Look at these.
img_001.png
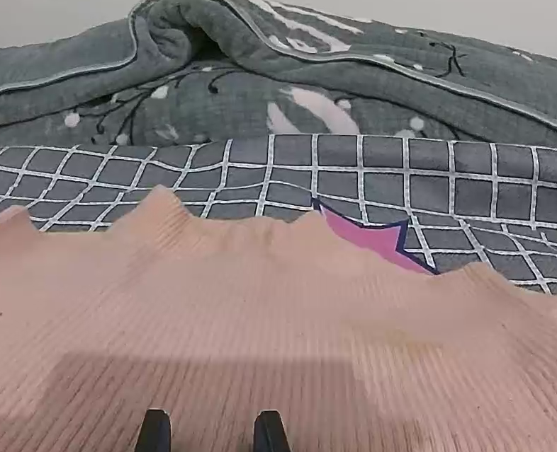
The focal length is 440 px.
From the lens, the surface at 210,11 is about forty-four centimetres away.
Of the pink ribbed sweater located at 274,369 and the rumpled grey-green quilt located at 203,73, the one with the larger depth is the rumpled grey-green quilt.
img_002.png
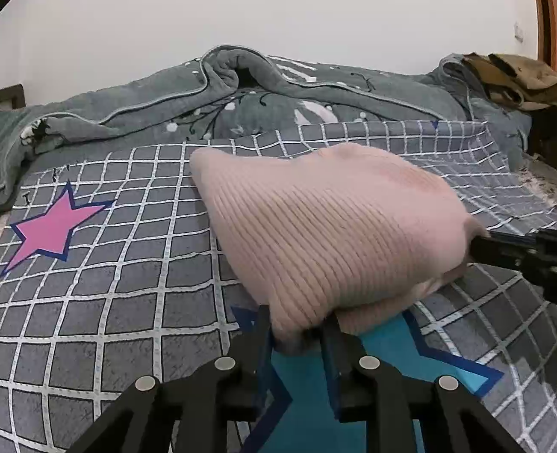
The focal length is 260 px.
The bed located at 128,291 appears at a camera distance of seventeen centimetres.
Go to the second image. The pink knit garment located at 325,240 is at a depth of twelve centimetres.
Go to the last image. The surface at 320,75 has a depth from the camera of fifty-five centimetres.
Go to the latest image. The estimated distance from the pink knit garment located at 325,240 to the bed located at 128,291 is fifteen centimetres.
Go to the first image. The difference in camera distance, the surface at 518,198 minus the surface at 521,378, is twenty-three centimetres.
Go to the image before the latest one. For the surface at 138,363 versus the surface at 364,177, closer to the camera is the surface at 138,363.
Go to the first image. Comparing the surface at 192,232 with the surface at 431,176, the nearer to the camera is the surface at 192,232.
